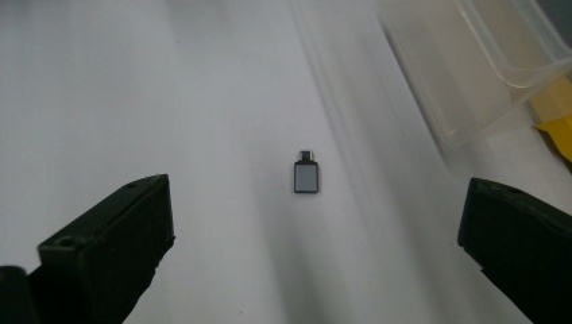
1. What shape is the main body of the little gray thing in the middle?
Roughly rectangular
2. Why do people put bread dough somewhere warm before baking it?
Warmth helps the yeast work so the dough rises.
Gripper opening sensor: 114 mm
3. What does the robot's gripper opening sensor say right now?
The gripper opening sensor reads 114 mm.
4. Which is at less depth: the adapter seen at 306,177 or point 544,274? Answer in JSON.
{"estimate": "point 544,274"}
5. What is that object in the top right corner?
It is a clear plastic container.
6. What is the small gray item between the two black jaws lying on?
It is lying on a plain, pale gray surface.
